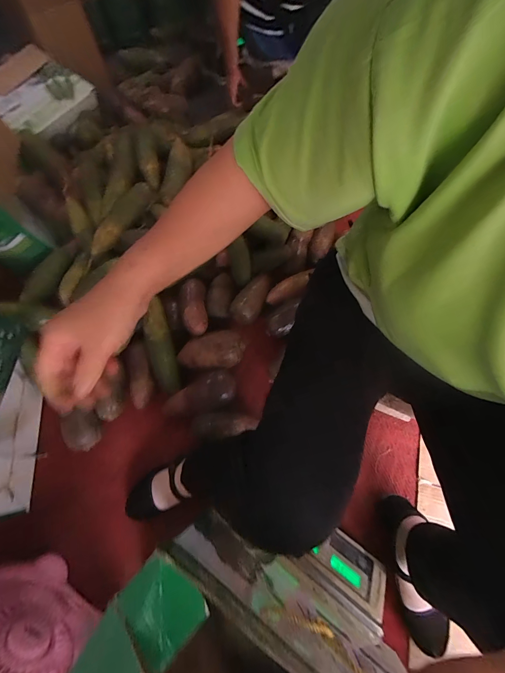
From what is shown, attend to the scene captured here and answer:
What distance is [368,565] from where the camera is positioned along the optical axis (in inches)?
21.52

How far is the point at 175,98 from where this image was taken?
3.568 ft

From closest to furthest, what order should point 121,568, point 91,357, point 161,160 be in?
point 91,357
point 121,568
point 161,160

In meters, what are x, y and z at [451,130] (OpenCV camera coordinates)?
(0.109, -0.112, 0.154)

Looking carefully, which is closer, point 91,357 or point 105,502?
point 91,357

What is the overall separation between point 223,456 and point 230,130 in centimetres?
91.8

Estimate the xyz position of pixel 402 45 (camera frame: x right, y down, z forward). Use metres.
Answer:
(0.075, -0.144, 0.140)

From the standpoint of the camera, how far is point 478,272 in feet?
0.611

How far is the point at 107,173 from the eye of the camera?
83.8cm

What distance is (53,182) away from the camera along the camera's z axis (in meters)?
0.902

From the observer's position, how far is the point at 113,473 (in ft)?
2.206

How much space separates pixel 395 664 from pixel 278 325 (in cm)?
59.9

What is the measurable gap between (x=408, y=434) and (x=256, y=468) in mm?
380

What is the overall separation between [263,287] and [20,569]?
0.745m

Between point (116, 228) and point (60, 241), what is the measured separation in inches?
10.73

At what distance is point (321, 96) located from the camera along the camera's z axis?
0.625 ft

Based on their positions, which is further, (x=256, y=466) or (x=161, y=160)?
(x=161, y=160)

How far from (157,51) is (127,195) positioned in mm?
1094

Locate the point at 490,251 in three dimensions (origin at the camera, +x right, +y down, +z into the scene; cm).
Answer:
(14.5, -5.2, 17.2)

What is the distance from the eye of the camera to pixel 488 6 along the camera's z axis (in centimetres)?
11.7

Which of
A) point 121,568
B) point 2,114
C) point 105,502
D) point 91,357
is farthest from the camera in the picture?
point 2,114

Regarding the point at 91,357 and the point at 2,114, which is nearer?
the point at 91,357

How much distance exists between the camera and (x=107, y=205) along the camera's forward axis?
2.346 ft
